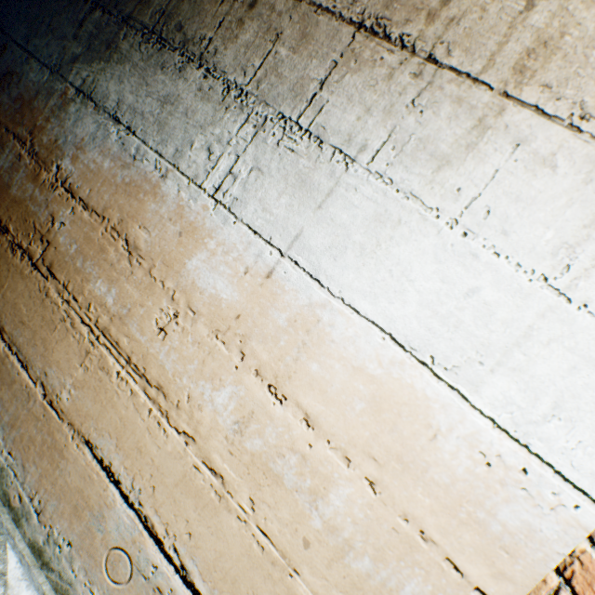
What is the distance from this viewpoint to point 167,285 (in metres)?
1.02

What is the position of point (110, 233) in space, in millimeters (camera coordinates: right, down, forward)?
(-703, -239, 1117)

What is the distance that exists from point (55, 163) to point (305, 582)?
1.74 metres

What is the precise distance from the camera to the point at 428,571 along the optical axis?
29.1 inches

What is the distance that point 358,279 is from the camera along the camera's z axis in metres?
0.85

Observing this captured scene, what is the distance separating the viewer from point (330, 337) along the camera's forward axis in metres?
0.85

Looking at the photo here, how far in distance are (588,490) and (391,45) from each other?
123cm

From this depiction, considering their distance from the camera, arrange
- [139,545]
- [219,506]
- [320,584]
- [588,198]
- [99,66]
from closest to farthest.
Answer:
[588,198]
[320,584]
[219,506]
[139,545]
[99,66]

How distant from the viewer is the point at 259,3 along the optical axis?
1002mm

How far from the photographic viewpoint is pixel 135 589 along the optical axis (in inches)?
37.9

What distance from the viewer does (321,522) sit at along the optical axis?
82 cm

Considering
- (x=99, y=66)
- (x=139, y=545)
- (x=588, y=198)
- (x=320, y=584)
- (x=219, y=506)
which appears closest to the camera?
(x=588, y=198)

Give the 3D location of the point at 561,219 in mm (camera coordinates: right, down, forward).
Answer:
(639, -187, 718)

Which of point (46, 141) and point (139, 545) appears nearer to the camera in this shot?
point (139, 545)

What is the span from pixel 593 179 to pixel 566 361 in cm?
43

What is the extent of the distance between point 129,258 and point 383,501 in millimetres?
1115

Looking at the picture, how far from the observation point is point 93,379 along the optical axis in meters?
1.08

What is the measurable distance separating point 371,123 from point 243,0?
0.67 metres

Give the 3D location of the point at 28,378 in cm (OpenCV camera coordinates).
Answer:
(-106, 32, 117)

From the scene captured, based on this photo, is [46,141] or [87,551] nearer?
[87,551]

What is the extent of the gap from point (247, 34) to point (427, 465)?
56.5 inches

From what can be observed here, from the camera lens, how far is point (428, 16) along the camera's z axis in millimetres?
818

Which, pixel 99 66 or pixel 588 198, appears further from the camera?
pixel 99 66
